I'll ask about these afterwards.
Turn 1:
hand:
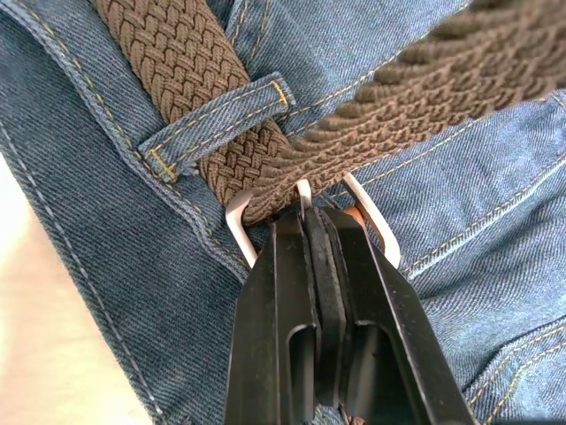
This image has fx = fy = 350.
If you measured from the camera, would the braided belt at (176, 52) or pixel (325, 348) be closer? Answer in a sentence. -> The nearer one is pixel (325, 348).
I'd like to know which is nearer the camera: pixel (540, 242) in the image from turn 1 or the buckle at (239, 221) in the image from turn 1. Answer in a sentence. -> The buckle at (239, 221) in the image from turn 1 is in front.
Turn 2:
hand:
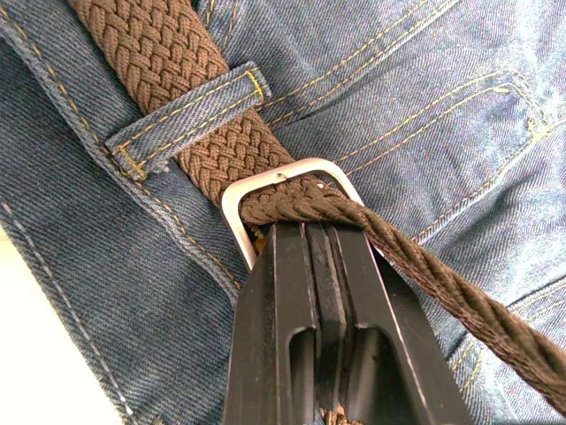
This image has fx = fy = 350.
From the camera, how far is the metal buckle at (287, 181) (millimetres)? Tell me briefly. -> Estimated at 95 mm.
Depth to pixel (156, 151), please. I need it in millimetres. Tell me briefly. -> 90 mm, roughly.
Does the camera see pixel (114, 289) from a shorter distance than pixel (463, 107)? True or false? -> true
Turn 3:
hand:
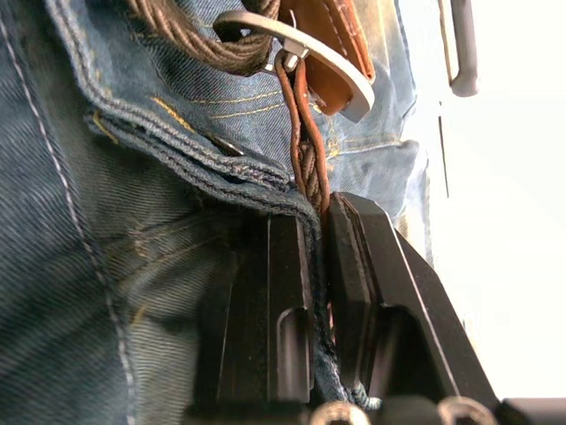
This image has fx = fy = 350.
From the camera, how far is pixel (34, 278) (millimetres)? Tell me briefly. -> About 70 mm.
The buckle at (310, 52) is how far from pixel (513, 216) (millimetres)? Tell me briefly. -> Roughly 648 mm.
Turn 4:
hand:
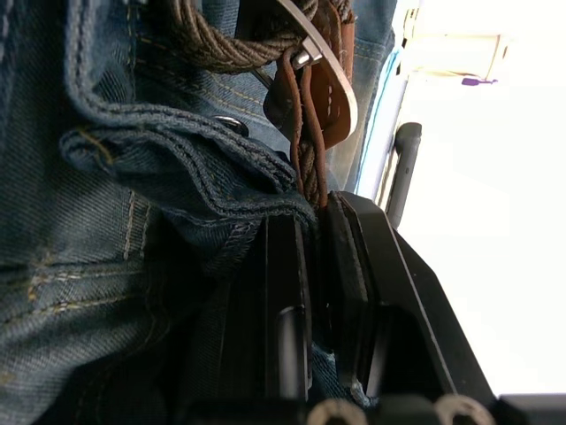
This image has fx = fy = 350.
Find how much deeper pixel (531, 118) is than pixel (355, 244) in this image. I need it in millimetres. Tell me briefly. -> 570 mm behind.
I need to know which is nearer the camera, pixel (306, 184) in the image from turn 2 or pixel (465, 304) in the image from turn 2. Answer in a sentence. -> Pixel (465, 304) in the image from turn 2 sits closer.
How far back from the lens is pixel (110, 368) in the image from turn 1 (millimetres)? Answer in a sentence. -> It's roughly 92 mm from the lens.
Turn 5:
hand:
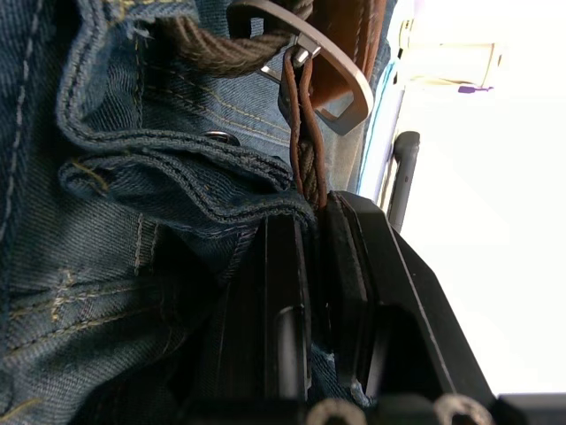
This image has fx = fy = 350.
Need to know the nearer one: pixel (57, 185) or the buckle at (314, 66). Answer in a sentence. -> Pixel (57, 185) is closer to the camera.
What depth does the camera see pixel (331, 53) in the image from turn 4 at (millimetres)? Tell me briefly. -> Around 83 mm.
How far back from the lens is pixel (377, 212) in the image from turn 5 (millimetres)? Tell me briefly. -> Somewhere near 76 mm.
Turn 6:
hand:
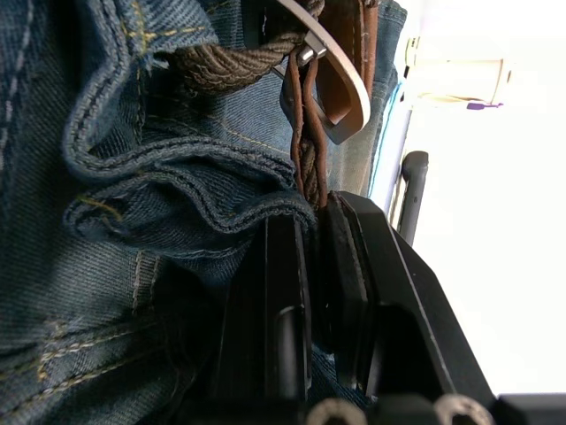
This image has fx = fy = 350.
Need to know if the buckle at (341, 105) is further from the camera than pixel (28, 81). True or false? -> true
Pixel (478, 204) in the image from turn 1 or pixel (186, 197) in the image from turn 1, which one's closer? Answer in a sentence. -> Pixel (186, 197) in the image from turn 1 is in front.
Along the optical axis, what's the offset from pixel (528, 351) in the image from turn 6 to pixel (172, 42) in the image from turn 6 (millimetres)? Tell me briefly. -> Approximately -522 mm.
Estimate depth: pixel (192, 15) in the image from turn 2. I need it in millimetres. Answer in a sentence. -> I'd say 94 mm.
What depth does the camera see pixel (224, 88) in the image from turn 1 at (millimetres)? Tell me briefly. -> Roughly 102 mm from the viewpoint.
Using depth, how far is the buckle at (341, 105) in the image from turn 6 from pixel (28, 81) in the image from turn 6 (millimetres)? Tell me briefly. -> Best guess: 72 mm.
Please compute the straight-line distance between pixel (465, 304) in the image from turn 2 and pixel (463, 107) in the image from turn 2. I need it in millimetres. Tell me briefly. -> Around 99 mm, point to point.
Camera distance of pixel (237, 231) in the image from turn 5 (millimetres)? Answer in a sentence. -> Pixel (237, 231) in the image from turn 5 sits about 78 mm away.
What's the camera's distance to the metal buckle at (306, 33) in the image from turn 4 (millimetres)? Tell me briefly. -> Somewhere near 80 mm.
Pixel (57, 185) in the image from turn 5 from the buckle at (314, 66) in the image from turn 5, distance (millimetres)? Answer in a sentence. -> It's about 66 mm.
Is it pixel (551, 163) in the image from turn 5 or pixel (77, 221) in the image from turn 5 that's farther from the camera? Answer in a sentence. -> I think pixel (551, 163) in the image from turn 5.
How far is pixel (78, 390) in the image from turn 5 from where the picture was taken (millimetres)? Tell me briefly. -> About 73 mm from the camera.
